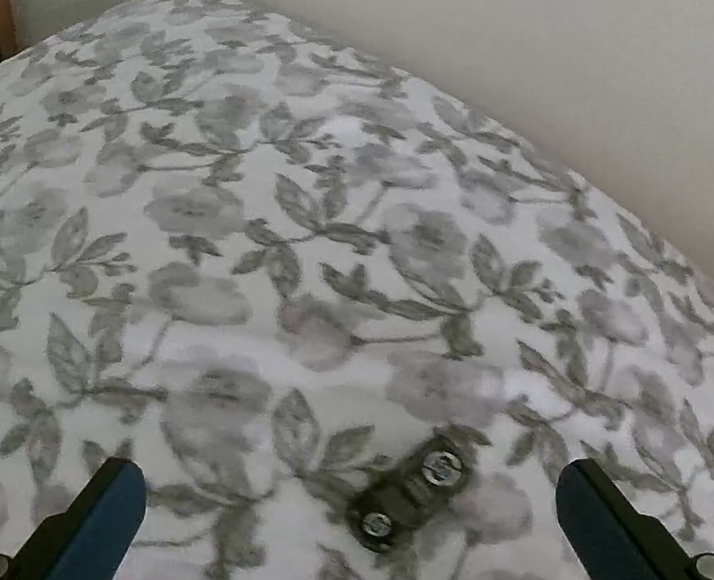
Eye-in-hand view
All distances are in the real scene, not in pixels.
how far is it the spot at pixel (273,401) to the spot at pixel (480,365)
Somewhere around 12.5 cm.
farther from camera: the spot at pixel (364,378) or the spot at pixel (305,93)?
My answer is the spot at pixel (305,93).
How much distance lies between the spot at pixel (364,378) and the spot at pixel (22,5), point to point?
Approximately 131.8 cm.
